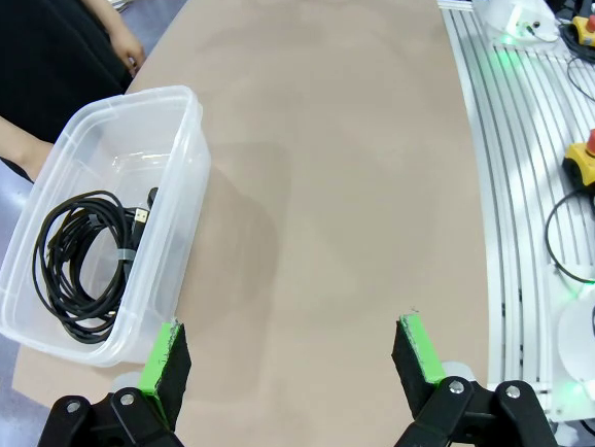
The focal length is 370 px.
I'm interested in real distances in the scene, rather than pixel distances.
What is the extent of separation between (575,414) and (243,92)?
0.70m

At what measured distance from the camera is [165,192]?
34.7 cm

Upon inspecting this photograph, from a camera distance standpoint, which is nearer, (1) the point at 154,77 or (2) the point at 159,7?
(1) the point at 154,77

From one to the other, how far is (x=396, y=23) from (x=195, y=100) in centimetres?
43.5

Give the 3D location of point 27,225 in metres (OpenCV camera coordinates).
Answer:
(-0.333, -0.001, 0.376)

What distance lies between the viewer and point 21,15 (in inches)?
18.35

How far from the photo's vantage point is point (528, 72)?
2.325 feet

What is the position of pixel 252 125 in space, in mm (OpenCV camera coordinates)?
(-65, -144, 530)

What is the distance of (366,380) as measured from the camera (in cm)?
33.9

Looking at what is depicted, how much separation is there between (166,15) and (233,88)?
2.61 meters

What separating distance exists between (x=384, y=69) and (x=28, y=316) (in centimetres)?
61.5

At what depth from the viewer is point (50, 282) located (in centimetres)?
36.0

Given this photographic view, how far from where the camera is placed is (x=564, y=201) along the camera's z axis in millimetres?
544

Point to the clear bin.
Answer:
[171,186]

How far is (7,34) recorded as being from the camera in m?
0.46

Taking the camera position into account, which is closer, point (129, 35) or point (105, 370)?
point (105, 370)

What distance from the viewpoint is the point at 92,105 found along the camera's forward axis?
448 millimetres

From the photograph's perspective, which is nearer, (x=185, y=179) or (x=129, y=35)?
(x=185, y=179)
